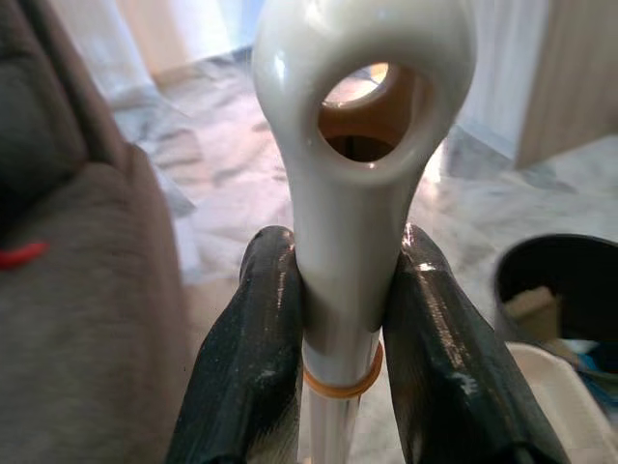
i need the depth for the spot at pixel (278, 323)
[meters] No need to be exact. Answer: 0.06
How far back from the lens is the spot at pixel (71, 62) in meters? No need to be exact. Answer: 0.82
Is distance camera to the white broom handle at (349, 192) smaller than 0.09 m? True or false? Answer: True
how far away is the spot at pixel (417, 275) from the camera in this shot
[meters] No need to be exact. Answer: 0.07
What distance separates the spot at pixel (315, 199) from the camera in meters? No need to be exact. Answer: 0.06
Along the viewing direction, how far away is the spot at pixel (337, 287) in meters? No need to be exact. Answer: 0.08
